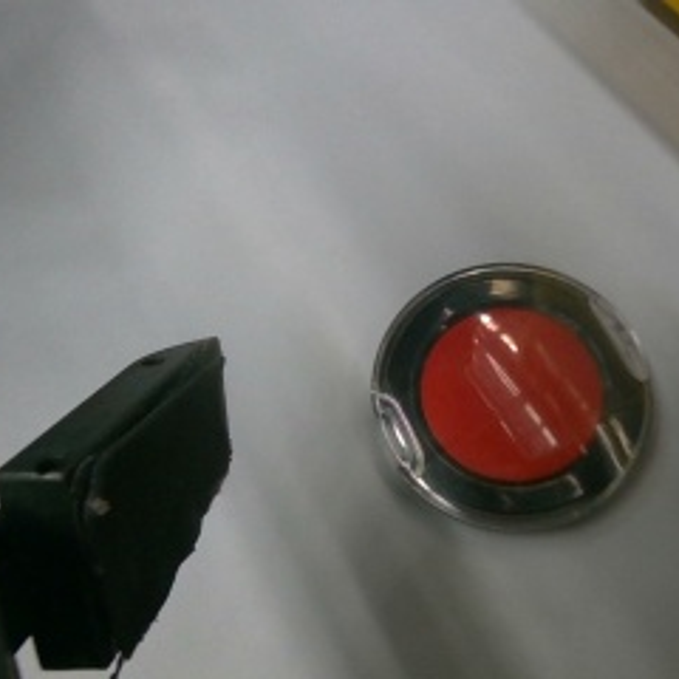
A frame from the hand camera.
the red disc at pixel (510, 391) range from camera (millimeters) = 136
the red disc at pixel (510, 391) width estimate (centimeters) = 4.0
